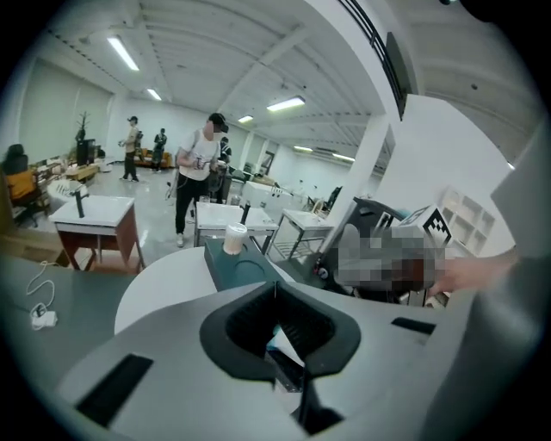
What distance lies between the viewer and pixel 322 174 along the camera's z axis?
5573 mm

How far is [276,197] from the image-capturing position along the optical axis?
4.501 m

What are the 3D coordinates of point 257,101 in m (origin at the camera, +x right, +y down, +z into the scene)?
(-0.511, -3.487, 3.087)

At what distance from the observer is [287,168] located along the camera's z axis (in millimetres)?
6060

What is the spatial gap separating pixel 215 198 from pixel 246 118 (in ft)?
11.288

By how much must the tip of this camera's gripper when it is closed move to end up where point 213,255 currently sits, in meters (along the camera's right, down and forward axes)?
(-0.176, 0.048, 0.223)

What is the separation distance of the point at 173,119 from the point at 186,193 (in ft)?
17.439

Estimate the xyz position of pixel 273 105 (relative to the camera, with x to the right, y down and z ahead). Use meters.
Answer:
(-0.041, -2.659, 2.504)

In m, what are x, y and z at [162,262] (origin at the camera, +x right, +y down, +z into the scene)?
(-0.334, 0.130, 0.306)

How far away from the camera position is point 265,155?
18.233ft

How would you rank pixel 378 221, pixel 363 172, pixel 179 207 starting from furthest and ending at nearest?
pixel 363 172, pixel 179 207, pixel 378 221

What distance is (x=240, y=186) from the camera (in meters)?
5.235

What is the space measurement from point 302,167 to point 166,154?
6.101 m

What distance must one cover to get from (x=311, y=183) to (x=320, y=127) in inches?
103.23

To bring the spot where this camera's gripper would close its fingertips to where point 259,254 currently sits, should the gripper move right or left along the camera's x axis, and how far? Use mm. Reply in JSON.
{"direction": "left", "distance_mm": 57}

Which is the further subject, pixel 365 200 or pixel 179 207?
pixel 179 207

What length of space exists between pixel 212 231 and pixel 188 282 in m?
0.686

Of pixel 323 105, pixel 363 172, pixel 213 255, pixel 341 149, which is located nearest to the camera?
pixel 213 255

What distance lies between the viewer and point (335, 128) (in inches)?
131.30

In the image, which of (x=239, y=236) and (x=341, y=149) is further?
(x=341, y=149)

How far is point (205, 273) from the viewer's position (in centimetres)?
34.7

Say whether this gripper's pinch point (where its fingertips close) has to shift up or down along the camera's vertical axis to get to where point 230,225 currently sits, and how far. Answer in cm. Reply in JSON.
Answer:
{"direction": "up", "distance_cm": 3.4}

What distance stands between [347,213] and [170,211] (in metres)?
3.293

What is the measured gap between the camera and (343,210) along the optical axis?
1.971 m

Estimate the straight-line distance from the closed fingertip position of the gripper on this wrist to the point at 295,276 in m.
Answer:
1.573

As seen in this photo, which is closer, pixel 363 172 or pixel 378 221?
pixel 378 221

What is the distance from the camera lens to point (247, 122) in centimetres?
511.7
